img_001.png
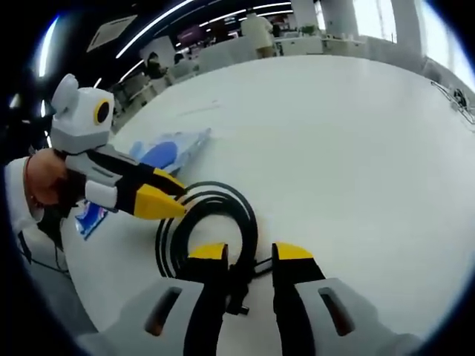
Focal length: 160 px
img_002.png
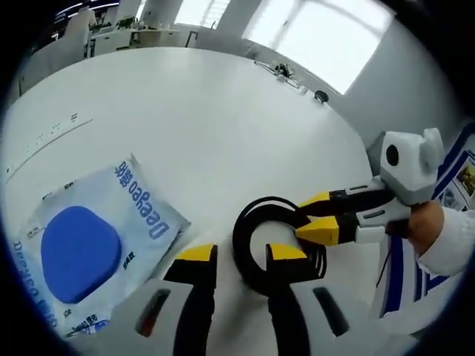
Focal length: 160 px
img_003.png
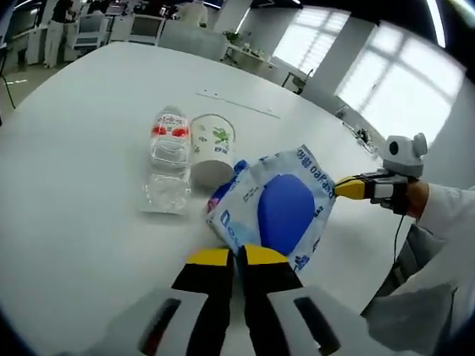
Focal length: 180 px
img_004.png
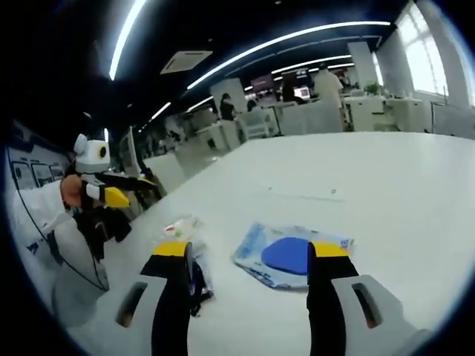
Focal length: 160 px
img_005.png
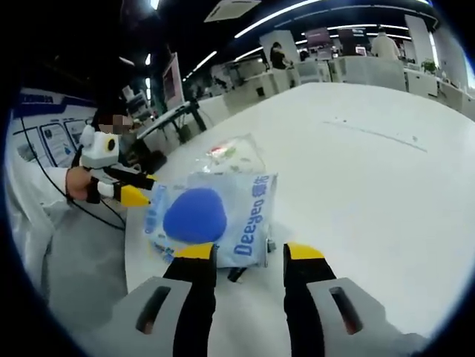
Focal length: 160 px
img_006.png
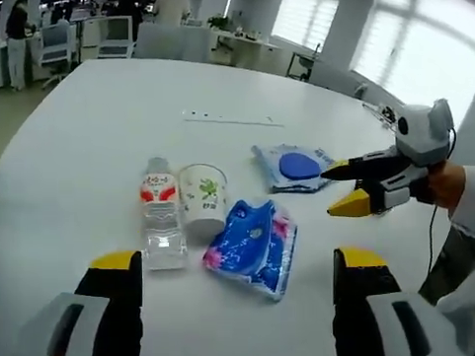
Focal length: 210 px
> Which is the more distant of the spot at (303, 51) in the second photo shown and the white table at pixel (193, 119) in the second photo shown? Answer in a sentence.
Between the spot at (303, 51) in the second photo shown and the white table at pixel (193, 119) in the second photo shown, the object deeper in the scene is the spot at (303, 51) in the second photo shown.
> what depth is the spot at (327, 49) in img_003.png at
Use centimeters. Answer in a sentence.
Relative to the camera, the spot at (327, 49) in img_003.png sits at a depth of 242.0 cm.
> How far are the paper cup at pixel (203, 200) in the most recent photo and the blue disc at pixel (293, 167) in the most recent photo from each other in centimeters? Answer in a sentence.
The segment joining the paper cup at pixel (203, 200) in the most recent photo and the blue disc at pixel (293, 167) in the most recent photo has a length of 24.0 cm.
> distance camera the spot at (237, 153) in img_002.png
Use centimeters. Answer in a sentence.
In camera coordinates, the spot at (237, 153) in img_002.png has a depth of 22.5 cm.
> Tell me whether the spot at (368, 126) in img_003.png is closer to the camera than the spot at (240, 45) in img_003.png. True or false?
true
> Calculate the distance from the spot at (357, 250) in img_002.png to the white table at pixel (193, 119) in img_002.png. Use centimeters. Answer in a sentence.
A string stretched from the spot at (357, 250) in img_002.png to the white table at pixel (193, 119) in img_002.png would measure 37.6 cm.
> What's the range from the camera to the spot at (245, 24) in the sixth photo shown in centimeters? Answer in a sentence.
The estimated depth of the spot at (245, 24) in the sixth photo shown from the camera is 467.9 cm.
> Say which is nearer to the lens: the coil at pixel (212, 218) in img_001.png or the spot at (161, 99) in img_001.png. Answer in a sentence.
Between the coil at pixel (212, 218) in img_001.png and the spot at (161, 99) in img_001.png, the one more in the foreground is the coil at pixel (212, 218) in img_001.png.
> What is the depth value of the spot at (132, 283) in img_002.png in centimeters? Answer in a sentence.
The scene depth at the spot at (132, 283) in img_002.png is 7.3 cm.
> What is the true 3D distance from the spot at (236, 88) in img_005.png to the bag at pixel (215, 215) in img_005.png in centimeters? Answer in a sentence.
The real-world distance between the spot at (236, 88) in img_005.png and the bag at pixel (215, 215) in img_005.png is approximately 518.1 cm.
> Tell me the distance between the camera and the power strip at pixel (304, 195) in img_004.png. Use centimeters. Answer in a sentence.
Along the camera's viewing axis, the power strip at pixel (304, 195) in img_004.png is 40.9 cm out.
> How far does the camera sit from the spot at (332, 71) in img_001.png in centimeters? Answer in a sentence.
Seen from the camera, the spot at (332, 71) in img_001.png lies at a depth of 36.7 cm.
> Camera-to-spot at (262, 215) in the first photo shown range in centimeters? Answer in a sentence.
The spot at (262, 215) in the first photo shown is at a depth of 14.7 cm.
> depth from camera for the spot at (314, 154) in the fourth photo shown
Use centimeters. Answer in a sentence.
The camera is separated from the spot at (314, 154) in the fourth photo shown by 62.1 cm.
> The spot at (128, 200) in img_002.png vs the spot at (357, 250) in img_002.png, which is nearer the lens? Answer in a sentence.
Between the spot at (128, 200) in img_002.png and the spot at (357, 250) in img_002.png, the one more in the foreground is the spot at (128, 200) in img_002.png.
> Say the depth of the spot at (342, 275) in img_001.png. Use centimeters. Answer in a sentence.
The distance between the lens and the spot at (342, 275) in img_001.png is 8.9 cm.
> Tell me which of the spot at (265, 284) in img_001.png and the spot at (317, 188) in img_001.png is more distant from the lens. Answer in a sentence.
Of the two, the spot at (265, 284) in img_001.png and the spot at (317, 188) in img_001.png, the farther is the spot at (317, 188) in img_001.png.
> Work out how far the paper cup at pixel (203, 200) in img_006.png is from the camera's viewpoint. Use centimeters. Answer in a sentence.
The estimated depth of the paper cup at pixel (203, 200) in img_006.png from the camera is 25.1 cm.
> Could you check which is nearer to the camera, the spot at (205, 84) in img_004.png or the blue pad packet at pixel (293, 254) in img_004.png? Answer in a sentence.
Of the spot at (205, 84) in img_004.png and the blue pad packet at pixel (293, 254) in img_004.png, the one in front from the camera's view is the blue pad packet at pixel (293, 254) in img_004.png.
